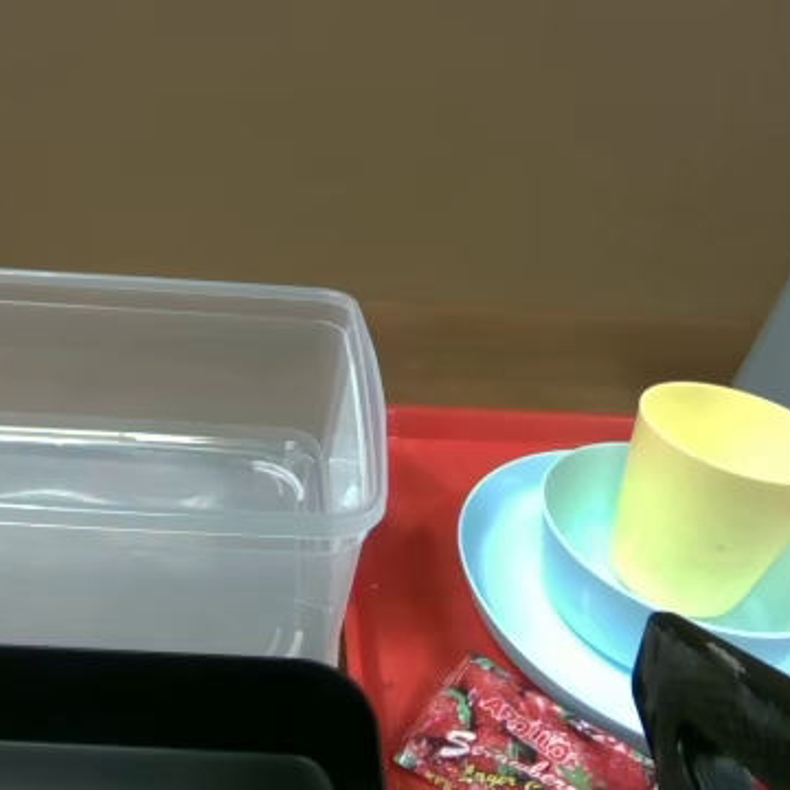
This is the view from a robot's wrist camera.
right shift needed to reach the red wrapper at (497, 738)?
yes
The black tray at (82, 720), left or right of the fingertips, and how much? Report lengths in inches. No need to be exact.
3 in to the left
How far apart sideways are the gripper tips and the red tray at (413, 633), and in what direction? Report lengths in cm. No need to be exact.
5 cm to the right
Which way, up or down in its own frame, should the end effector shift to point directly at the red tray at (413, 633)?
down
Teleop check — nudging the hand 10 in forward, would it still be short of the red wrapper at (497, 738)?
no
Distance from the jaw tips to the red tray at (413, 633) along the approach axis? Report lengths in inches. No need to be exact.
~6 in
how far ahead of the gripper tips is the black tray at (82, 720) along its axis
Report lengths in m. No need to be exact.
~0.10 m
